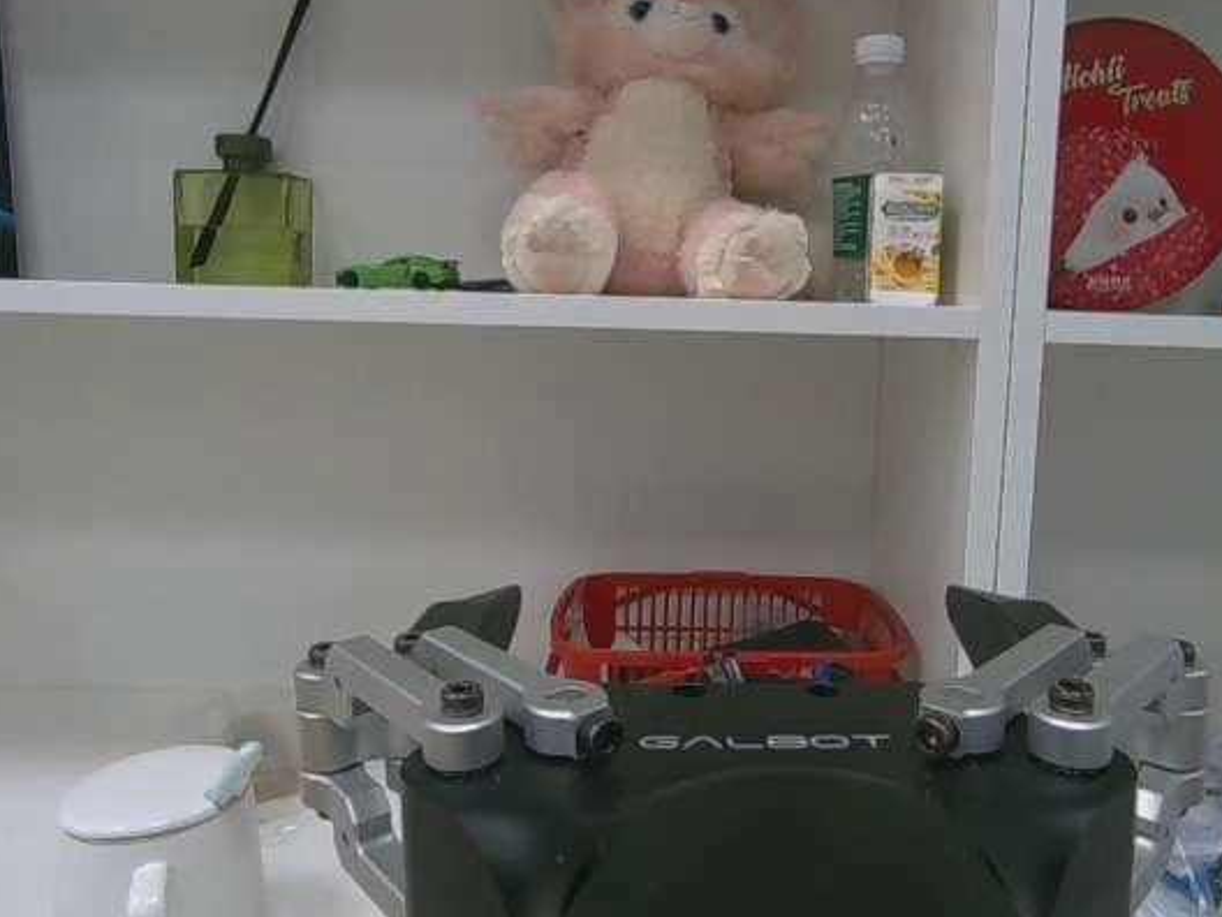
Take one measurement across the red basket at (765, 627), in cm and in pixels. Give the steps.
Real size ~ 25.7 cm
Edges: (548, 633), (902, 624)
Size in pixels = sqrt((902 - 548)**2 + (633 - 624)**2) = 354 px
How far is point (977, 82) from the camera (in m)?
0.535
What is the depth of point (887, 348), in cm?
74.0
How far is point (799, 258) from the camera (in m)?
0.557
